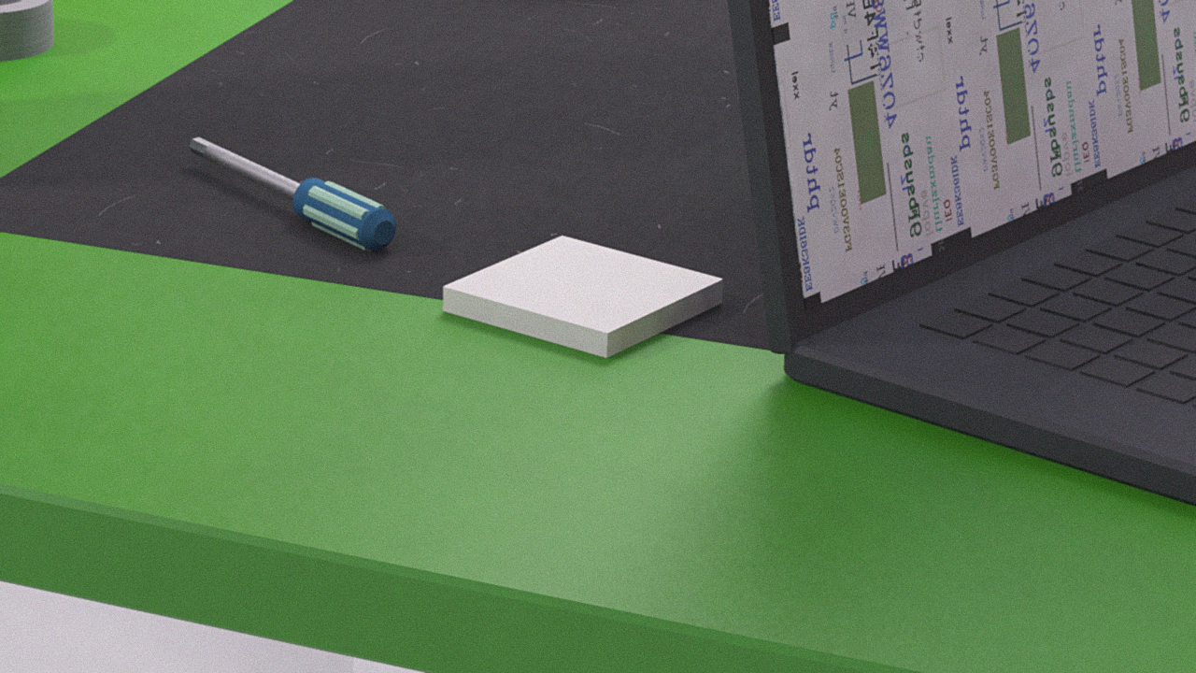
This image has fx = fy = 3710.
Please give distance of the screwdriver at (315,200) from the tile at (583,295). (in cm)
It's about 11.6 centimetres.

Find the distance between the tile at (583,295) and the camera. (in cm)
Maybe 115.2 centimetres.

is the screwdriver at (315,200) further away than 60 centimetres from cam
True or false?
true

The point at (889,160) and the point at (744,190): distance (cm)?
Best guess: 14.4 centimetres.

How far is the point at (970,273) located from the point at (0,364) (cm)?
About 30.4 centimetres.

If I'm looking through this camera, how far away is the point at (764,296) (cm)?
I'd say 110.8 centimetres.

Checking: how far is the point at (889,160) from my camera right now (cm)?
Somewhere near 114.1 centimetres.

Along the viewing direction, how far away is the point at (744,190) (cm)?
Estimated at 127.9 centimetres.

